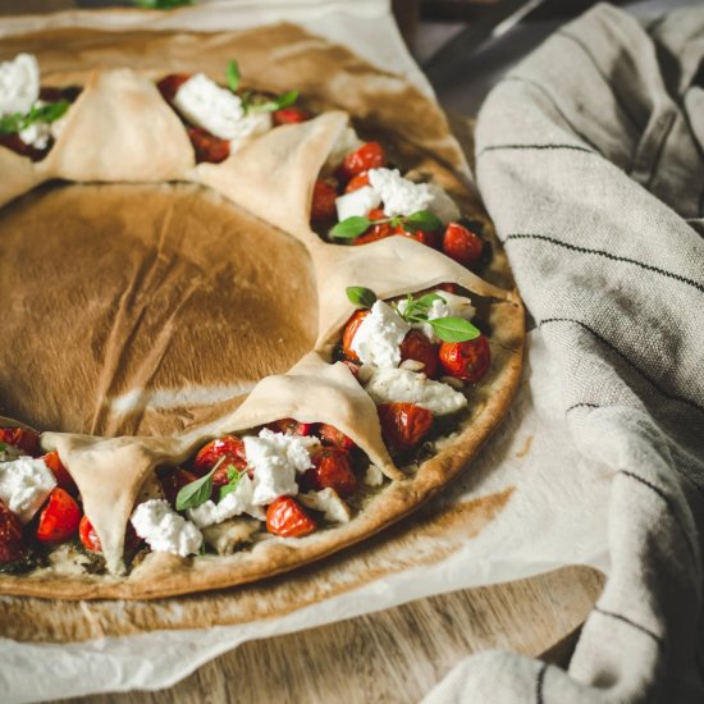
Q1. Based on this photo, what's the distance between the white cheese at column 414, row 391 and the basil leaf at column 197, row 490? (Unit: centimeters) No need to be exact. Digits only.
A1. 12

Q2. How wide is the green herb leaf at column 455, row 329 from the gripper's point of view? (Unit: centimeters) No need to be exact. Digits only.
A2. 1

Q3. How long is the white cheese at column 414, row 391, as best you can tell? (Unit: centimeters) No need to be exact. Digits only.
A3. 5

Q4. Compute the real length of the basil leaf at column 197, row 490. (Unit: centimeters) No need to be exact. Digits only.
A4. 3

